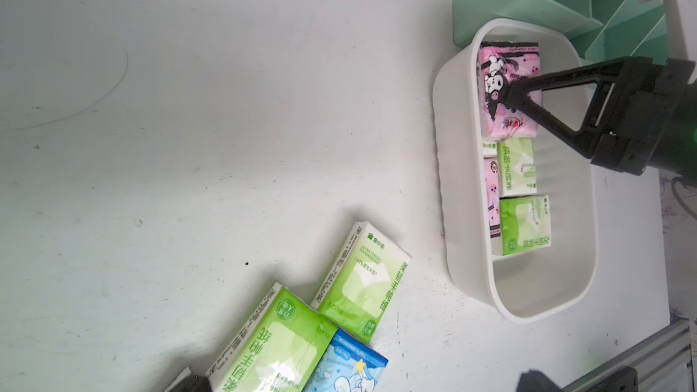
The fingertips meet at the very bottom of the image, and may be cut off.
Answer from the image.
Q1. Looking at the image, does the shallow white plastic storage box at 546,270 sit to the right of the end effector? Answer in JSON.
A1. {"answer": true}

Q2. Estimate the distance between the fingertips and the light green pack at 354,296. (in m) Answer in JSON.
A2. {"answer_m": 0.148}

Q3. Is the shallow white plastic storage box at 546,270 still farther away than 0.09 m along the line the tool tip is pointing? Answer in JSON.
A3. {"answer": true}

